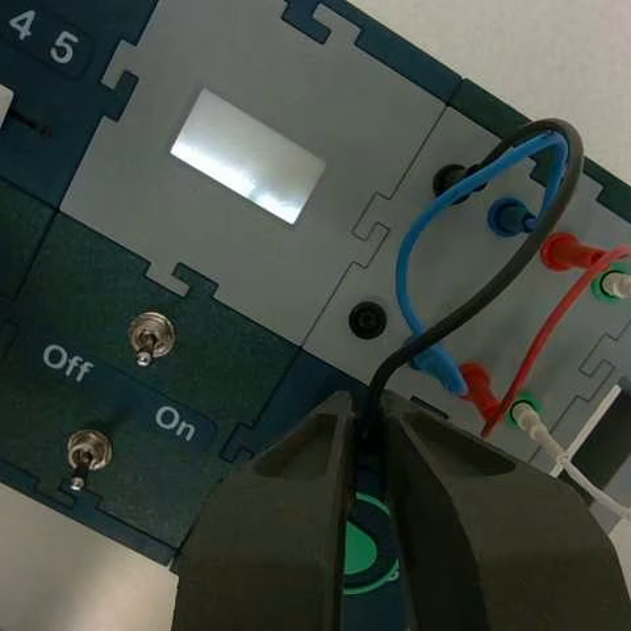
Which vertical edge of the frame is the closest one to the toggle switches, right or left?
Left
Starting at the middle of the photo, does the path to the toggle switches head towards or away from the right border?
Away from
